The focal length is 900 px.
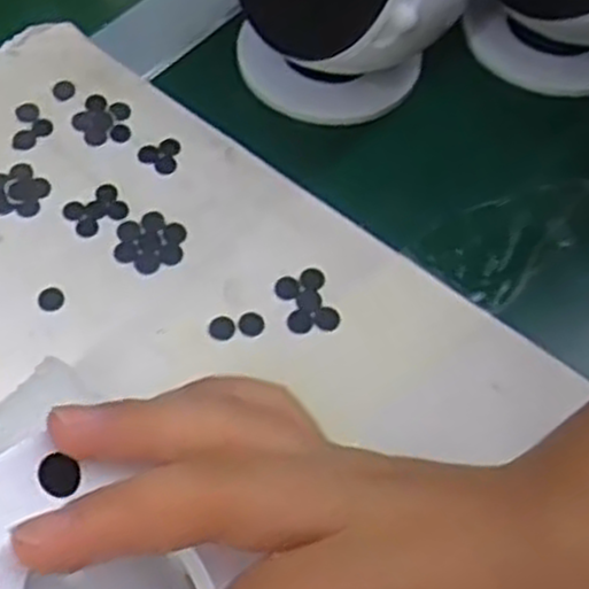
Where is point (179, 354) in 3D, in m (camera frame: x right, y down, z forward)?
(-0.045, 0.023, 0.342)

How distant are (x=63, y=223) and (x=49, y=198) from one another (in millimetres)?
15

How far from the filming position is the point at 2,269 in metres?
0.36

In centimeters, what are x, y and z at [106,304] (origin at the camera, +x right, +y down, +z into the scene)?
(-7.6, 0.4, 35.4)

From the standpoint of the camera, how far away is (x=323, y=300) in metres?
0.37

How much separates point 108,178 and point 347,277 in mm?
113

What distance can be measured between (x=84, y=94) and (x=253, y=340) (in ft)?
0.48

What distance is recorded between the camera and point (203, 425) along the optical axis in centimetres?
19.8

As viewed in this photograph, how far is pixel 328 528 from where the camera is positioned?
18.7 cm

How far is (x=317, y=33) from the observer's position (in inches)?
14.31

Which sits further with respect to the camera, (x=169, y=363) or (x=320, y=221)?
(x=320, y=221)

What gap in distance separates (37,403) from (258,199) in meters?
0.14

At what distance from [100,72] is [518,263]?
0.680 ft

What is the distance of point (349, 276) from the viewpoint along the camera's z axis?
1.214 feet

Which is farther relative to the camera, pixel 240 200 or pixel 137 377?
pixel 240 200

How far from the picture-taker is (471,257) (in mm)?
384

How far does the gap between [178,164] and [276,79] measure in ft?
0.23

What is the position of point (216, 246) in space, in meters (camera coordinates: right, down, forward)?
(-0.033, -0.020, 0.372)

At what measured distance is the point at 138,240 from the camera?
37.0 cm

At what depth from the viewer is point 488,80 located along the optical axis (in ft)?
1.42
